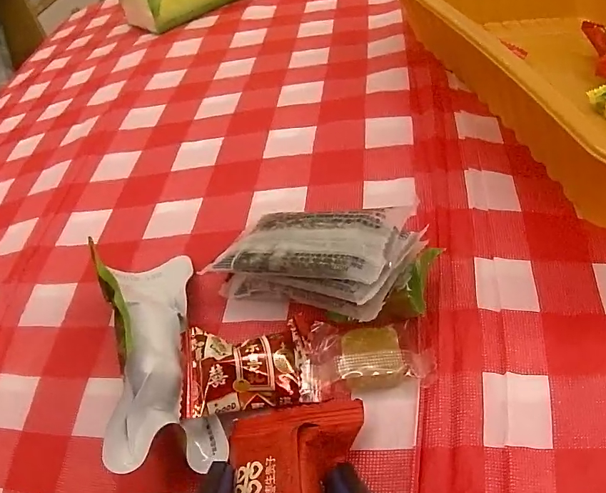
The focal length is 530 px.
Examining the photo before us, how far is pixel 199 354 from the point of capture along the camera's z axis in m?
0.188

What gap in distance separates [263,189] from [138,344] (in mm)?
119

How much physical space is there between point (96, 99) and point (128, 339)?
11.64 inches

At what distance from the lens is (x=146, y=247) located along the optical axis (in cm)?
26.6

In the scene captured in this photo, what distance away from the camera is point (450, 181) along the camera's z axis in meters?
0.252

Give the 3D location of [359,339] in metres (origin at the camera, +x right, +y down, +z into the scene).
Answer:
(0.020, 0.033, 0.189)

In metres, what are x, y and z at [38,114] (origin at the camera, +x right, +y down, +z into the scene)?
(-0.233, -0.128, 0.432)

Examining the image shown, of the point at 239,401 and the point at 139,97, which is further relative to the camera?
the point at 139,97

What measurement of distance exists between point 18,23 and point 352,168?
1.141 metres

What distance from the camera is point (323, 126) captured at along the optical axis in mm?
308

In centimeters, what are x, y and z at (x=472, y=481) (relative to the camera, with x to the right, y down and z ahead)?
(5.6, 7.3, 15.4)

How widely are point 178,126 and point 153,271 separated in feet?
0.443

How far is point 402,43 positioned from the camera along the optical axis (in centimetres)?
36.2

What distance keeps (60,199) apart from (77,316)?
10.7 cm

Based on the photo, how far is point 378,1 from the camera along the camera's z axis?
1.434ft

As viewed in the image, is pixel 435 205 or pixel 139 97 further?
pixel 139 97

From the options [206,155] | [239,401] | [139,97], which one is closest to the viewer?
[239,401]

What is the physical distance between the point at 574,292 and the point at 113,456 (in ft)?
0.608

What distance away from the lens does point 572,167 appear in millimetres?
212

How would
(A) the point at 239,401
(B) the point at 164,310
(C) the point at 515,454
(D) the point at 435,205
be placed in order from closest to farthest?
(C) the point at 515,454, (A) the point at 239,401, (B) the point at 164,310, (D) the point at 435,205

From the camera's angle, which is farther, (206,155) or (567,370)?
(206,155)

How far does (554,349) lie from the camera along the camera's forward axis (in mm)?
182

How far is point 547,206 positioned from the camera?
23.3 cm
